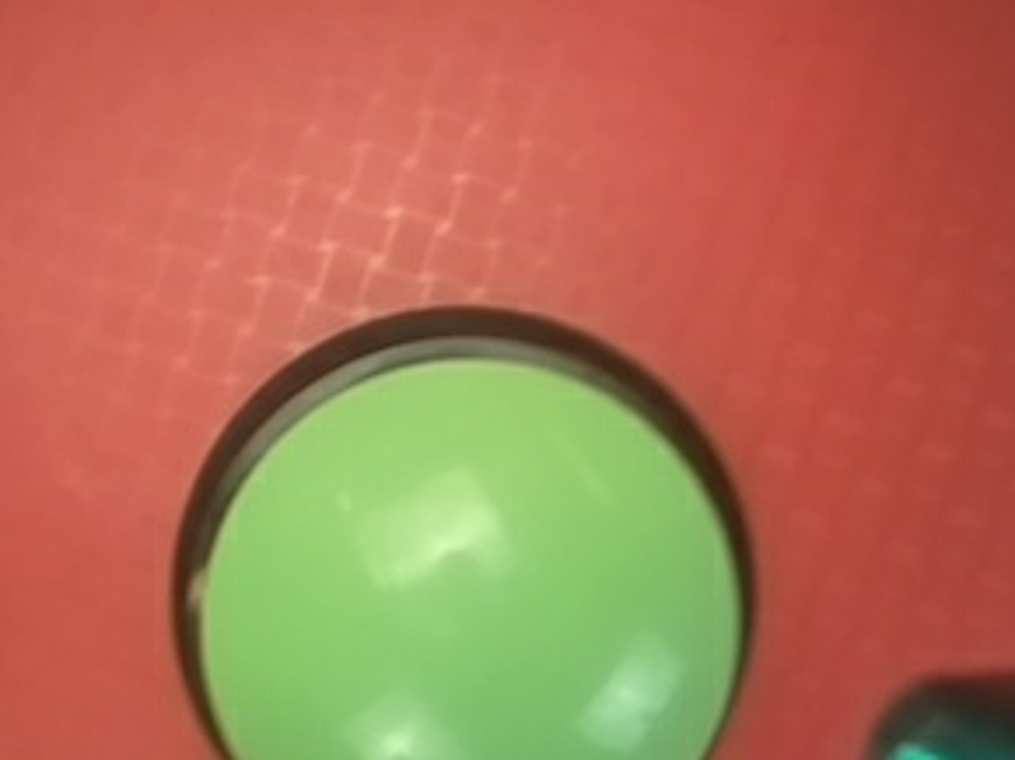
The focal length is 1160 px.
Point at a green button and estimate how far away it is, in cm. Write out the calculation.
Position in the image: (467, 621)
Endpoints: (180, 602), (750, 602)
Span in the image = 750 - 180 = 570 px
Real span ~ 7.4 cm
Depth = focal length * real span / span in the image = 1160 * 7.4 / 570 = 15.1 cm
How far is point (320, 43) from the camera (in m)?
0.180
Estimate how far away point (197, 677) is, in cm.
15.5
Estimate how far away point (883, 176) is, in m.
0.181
